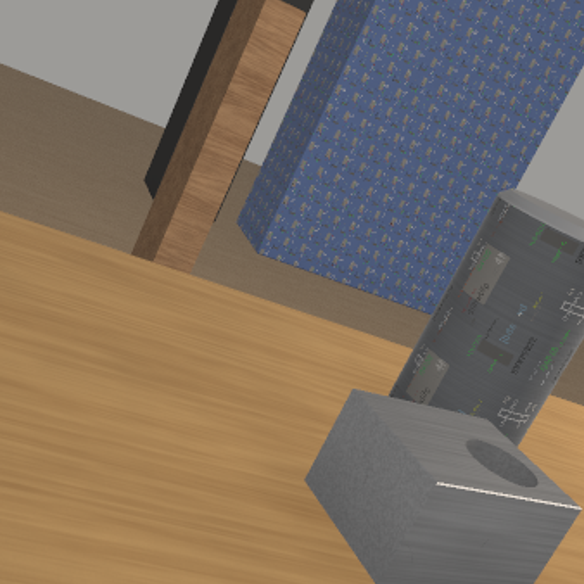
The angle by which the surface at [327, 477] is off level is 90 degrees.
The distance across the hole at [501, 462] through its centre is 2.8 cm.
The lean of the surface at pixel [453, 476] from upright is 90 degrees.
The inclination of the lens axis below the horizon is 15 degrees.
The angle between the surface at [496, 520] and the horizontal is 90 degrees.
